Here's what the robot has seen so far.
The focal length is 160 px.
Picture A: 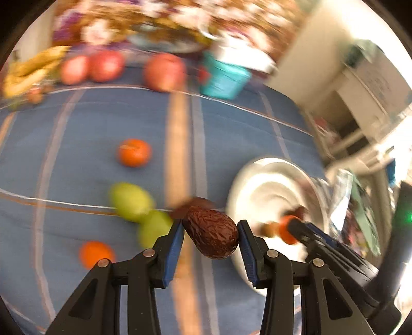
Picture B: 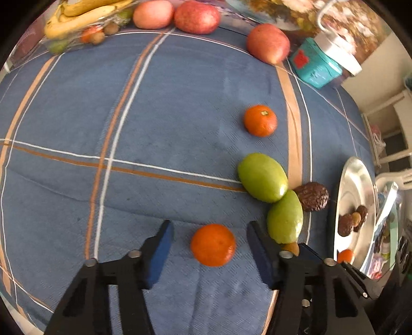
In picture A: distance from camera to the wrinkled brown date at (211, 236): 9.8 centimetres
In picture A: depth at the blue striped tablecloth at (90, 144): 18.1 centimetres
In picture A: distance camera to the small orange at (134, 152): 17.8 centimetres
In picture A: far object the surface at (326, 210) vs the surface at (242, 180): the surface at (326, 210)
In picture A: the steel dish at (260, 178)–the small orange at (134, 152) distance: 19.9 centimetres
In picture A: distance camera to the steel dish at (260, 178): 25.9 centimetres
